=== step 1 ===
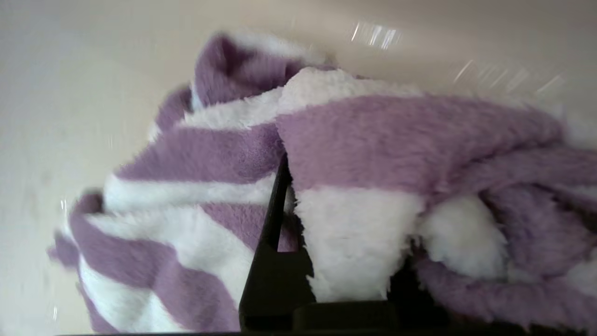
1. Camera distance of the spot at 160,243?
About 13.7 cm
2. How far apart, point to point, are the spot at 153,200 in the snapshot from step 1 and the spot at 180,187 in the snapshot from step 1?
About 1.5 cm
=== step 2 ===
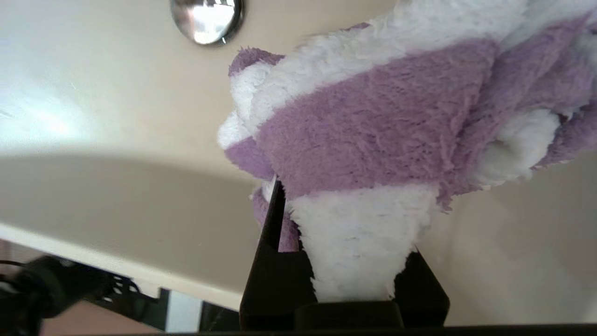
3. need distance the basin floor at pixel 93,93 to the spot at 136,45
About 6.9 cm
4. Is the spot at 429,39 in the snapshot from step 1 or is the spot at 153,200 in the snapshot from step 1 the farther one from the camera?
The spot at 429,39 in the snapshot from step 1
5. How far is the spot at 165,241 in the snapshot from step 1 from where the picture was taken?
About 13.6 cm
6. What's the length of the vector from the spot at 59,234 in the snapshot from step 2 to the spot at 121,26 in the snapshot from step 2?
About 20.0 cm
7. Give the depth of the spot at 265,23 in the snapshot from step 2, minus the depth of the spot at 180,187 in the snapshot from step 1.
11.4 cm
